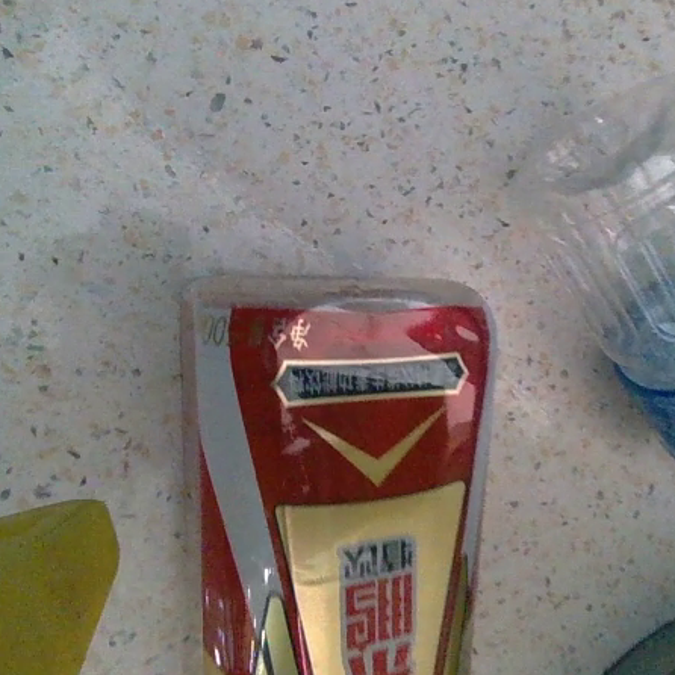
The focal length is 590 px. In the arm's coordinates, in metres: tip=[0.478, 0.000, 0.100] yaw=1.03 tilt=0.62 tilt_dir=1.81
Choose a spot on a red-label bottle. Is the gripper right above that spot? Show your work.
Red-label bottle: pixel (342, 485)
Going straight down, the gripper lands at: (356, 495)
Offset right in the picture ≈ -0.004 m
Offset up in the picture ≈ 0.002 m
Picture right, in the arm's axes = (cos(yaw), sin(yaw)) = (cos(1.03), sin(1.03)) = (0.515, 0.857)
Picture up, in the arm's axes = (-sin(yaw), cos(yaw)) = (-0.857, 0.515)
Move = offset right × picture right + offset up × picture up = -0.004 × (0.515, 0.857) + 0.002 × (-0.857, 0.515) = (-0.004, -0.002) m
New position = tip + move = (0.478, 0.000) + (-0.004, -0.002) = (0.474, -0.002) m
Length of the move = √((-0.004)² + (-0.002)²) = 0.004 m
Lined up (within 0.02 m)? 0.004 < 0.02, so yes
